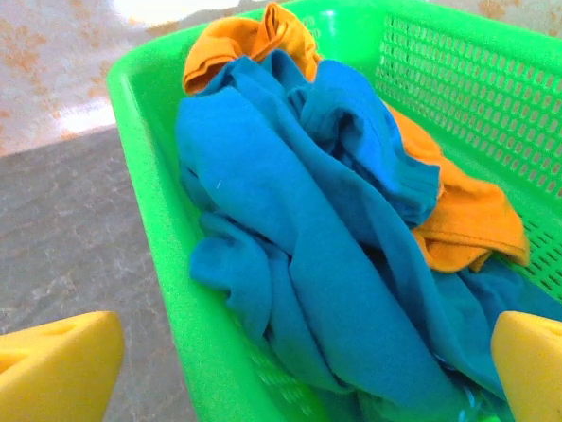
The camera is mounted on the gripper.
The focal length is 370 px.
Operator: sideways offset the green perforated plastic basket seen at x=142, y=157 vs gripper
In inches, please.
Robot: left 3.3in
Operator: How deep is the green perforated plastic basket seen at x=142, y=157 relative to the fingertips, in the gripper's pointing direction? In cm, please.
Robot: ~10.5cm
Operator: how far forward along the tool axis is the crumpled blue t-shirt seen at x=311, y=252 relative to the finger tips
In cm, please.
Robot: ~3.4cm
